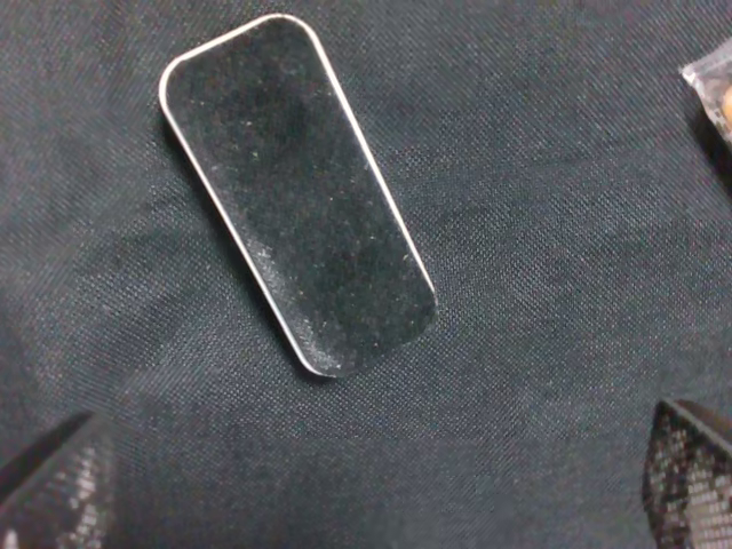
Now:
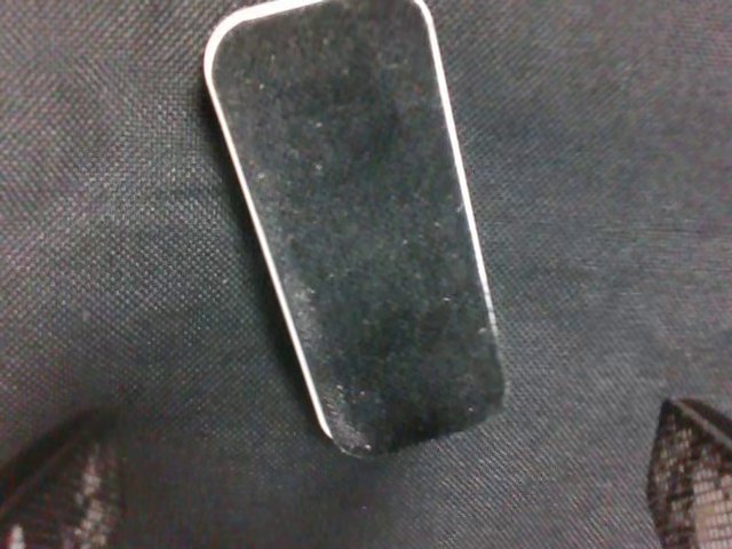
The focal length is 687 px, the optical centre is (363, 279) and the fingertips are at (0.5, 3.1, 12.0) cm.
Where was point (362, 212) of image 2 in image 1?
[294, 182]
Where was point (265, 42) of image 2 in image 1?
[199, 72]
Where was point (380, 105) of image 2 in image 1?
[289, 101]
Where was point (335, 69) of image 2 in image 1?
[252, 81]
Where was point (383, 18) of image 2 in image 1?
[278, 40]
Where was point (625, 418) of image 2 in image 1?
[546, 321]
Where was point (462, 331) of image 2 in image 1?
[390, 260]
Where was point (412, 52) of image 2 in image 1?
[304, 59]
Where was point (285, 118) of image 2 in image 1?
[223, 123]
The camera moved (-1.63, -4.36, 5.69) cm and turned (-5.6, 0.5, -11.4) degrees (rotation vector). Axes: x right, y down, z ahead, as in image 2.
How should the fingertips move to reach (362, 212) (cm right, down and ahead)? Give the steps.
Match in image 1: (294, 182)
Lens distortion: small
Corrected for the turn = (294, 182) rotated by (5.6, -0.5, 11.4) degrees = (314, 100)
Parallax in y = 100 - 212 = -112 px
Pixels from centre = 100 - 279 = -179 px
Depth = (focal length × move down - pixels from centre × move ahead) / parallax = (687 × (-4.36) - (-179) × 5.69) / (-112) = (-2995.32 - (-1018.51)) / (-112) = -1976.81 / (-112) = 17.7 cm
Right of the camera = (x - centre x) × depth / focal length = (362 - 363) × 17.7 / 687 = 0.0 cm
Down from the camera = (y - centre y) × depth / focal length = (212 - 279) × 17.7 / 687 = -1.7 cm
Offset = (right, down, depth) - fingertips = (0.0, -1.7, 17.7) - (0.5, 3.1, 12.0) = (-0.5, -4.8, 5.7) cm
Between the fingers? no
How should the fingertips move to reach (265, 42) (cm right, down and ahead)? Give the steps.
Match in image 1: (199, 72)
Lens distortion: small
Corrected for the turn = (199, 72) rotated by (5.6, -0.5, 11.4) degrees = (239, -34)
Parallax in y = -34 - 42 = -76 px
Pixels from centre = -34 - 279 = -313 px
Depth = (focal length × move down - pixels from centre × move ahead) / parallax = (687 × (-4.36) - (-313) × 5.69) / (-76) = (-2995.32 - (-1780.97)) / (-76) = -1214.35 / (-76) = 16.0 cm
Right of the camera = (x - centre x) × depth / focal length = (265 - 363) × 16.0 / 687 = -2.3 cm
Down from the camera = (y - centre y) × depth / focal length = (42 - 279) × 16.0 / 687 = -5.5 cm
Offset = (right, down, depth) - fingertips = (-2.3, -5.5, 16.0) - (0.5, 3.1, 12.0) = (-2.8, -8.6, 4.0) cm
Between the fingers? no
